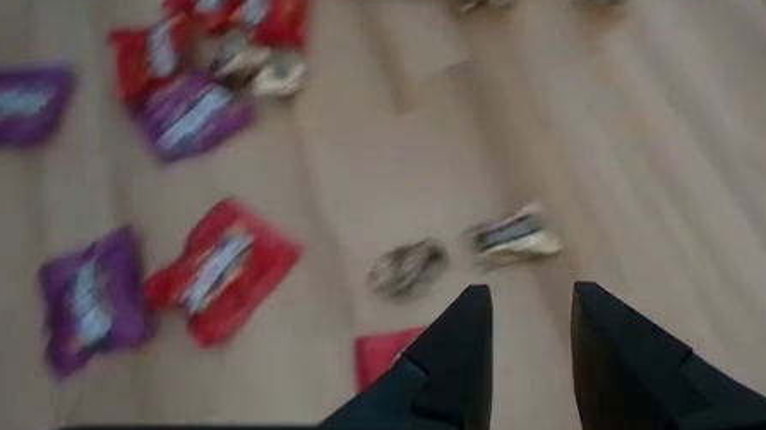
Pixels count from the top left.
The width across the red packet at pixel column 237, row 259 works out to 73 millimetres.
A gripper closing on the purple candy packet at pixel column 191, row 115 needs an opening of about 67 millimetres.
Along the camera's viewing axis, the red packet at pixel column 237, row 259 is 353 millimetres out.
